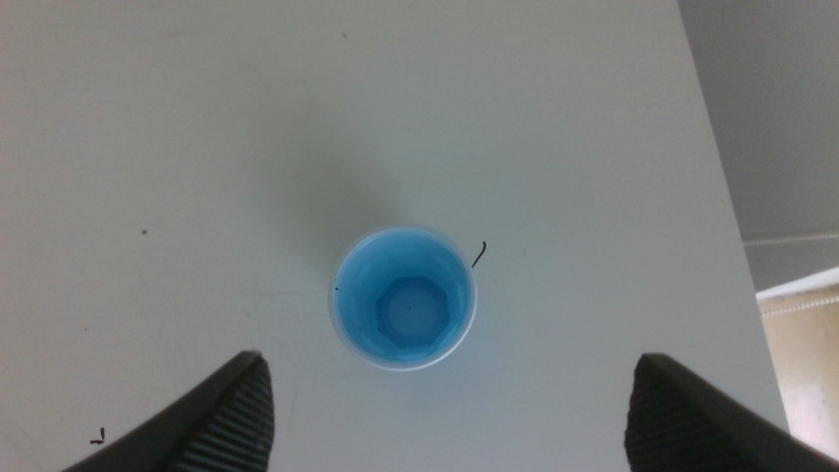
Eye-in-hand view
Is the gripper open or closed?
The gripper is open.
Estimate the left/right move needed to align the gripper with the cup at pixel (403, 298).
left: 0.7 in
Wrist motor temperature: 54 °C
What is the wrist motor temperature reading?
The wrist motor temperature reads 54 °C.
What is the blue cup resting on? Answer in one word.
Table
In the approach direction, what's the distance between the fingertips and the cup at pixel (403, 298)?
~9.1 in
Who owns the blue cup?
I can't tell from the photo who owns the cup.
